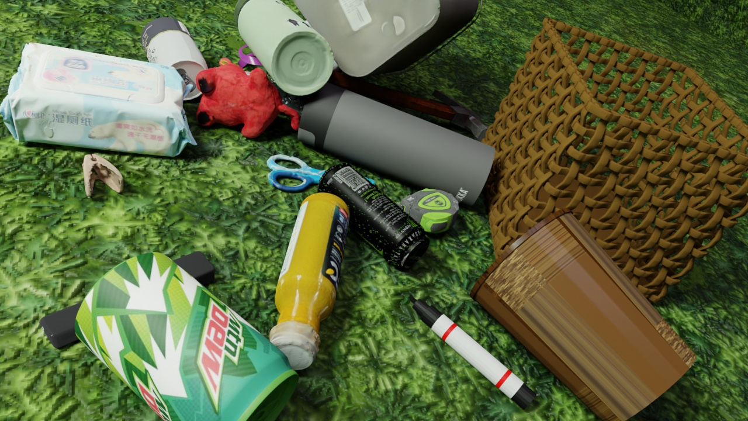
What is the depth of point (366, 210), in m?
0.558
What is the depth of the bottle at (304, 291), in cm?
49.4
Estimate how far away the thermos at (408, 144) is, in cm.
68.3
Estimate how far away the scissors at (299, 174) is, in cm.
64.7
